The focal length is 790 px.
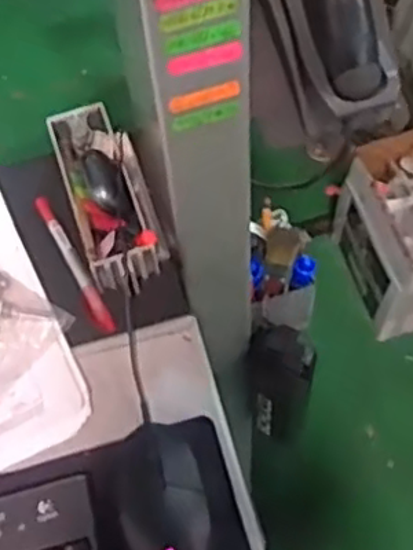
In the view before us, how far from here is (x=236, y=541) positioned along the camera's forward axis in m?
0.568

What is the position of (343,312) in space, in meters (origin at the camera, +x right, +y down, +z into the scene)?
(0.290, 0.076, 1.724)

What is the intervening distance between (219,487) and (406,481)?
115.9 cm

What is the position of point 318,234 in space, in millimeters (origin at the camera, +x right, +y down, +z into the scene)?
(257, -97, 1833)

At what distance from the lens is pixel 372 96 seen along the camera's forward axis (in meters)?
0.477

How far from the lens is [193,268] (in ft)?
2.146

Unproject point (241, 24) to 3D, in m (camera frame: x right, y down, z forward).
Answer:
(0.020, -0.140, 0.429)

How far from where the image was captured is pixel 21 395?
1.958 ft

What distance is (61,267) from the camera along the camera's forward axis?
64.2 cm

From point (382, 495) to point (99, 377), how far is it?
3.785 ft

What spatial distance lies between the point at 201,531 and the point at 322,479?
3.665 ft

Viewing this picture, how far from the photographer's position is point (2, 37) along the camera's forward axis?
2195mm

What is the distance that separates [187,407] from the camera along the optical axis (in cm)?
60.4

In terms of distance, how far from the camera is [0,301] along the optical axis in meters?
0.618

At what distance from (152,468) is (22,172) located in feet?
0.925

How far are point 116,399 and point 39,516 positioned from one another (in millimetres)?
95

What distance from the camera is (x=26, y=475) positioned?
0.577m

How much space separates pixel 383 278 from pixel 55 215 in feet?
3.329
